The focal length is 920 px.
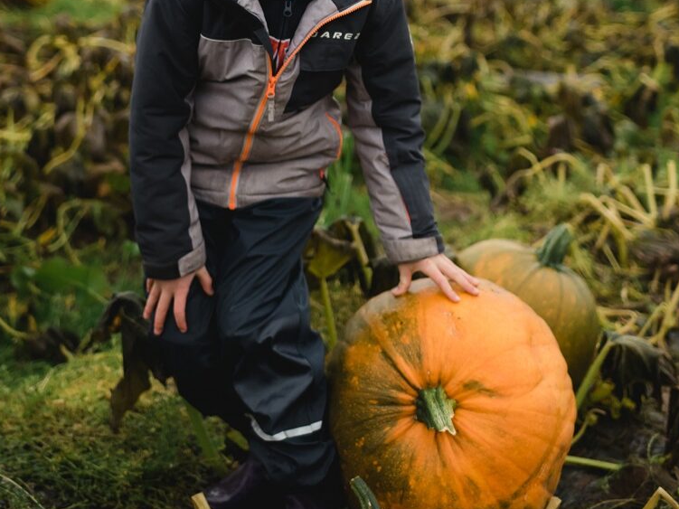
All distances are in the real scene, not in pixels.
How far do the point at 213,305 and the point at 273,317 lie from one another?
0.17 metres

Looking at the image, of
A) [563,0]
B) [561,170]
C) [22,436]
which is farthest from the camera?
[563,0]

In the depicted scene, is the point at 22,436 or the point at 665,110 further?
the point at 665,110

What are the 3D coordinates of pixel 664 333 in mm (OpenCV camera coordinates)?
(1067, 257, 3069)

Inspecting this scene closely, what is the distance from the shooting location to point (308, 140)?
221 centimetres

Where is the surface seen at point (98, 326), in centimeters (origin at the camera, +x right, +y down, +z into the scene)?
(-59, 18, 224)

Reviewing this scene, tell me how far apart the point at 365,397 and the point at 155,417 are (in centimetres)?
73

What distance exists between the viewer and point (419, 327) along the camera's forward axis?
82.2 inches

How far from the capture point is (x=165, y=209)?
2050 mm

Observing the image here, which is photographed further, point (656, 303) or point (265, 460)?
point (656, 303)

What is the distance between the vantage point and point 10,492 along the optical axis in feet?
6.96

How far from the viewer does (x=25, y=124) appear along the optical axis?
3.97 meters

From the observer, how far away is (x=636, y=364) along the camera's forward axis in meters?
2.39

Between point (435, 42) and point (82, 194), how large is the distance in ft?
8.35

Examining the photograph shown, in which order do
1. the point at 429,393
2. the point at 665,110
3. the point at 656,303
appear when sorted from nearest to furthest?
the point at 429,393
the point at 656,303
the point at 665,110

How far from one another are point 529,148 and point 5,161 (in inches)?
99.5

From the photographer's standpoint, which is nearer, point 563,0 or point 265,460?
point 265,460

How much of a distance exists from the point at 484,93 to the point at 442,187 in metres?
0.82

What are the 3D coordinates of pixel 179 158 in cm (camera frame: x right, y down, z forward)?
(-36, -22, 207)

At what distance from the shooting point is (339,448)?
2126mm

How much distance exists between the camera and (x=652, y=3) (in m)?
7.58

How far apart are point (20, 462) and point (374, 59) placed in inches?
51.7

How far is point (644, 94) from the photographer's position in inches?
192
